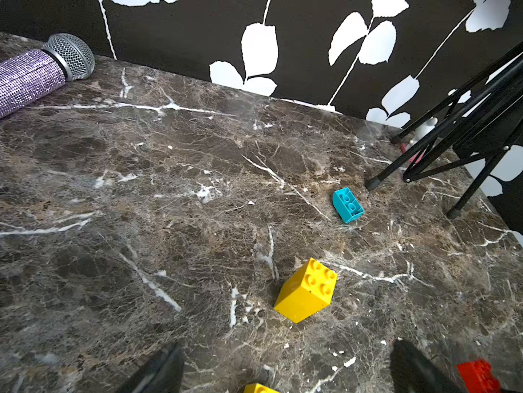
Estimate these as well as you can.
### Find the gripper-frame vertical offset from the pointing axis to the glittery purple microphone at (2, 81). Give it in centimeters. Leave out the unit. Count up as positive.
8.7

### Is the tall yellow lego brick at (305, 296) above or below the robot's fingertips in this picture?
above

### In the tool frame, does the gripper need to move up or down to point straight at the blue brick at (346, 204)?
down

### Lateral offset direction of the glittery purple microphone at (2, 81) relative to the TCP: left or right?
left

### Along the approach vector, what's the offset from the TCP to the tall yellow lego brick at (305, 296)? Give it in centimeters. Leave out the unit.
11.0

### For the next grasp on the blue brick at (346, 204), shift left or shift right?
right

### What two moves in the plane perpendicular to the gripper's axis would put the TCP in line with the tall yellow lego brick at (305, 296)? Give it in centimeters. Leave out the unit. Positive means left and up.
[-2.1, -8.3]

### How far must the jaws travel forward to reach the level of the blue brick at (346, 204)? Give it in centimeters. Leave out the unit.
29.2

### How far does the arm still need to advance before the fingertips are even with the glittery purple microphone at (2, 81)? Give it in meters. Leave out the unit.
0.230

